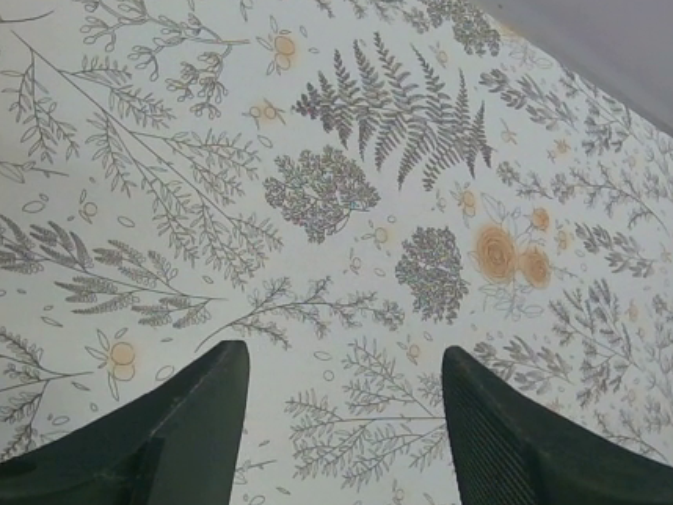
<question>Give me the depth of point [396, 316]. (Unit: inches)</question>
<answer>14.4</answer>
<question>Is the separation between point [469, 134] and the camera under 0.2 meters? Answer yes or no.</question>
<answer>No</answer>
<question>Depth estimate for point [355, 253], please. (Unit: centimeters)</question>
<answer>35.7</answer>
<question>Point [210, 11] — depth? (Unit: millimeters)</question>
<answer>334</answer>
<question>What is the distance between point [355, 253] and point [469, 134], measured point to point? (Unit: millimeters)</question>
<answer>135</answer>
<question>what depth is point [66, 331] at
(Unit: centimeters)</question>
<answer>26.7</answer>
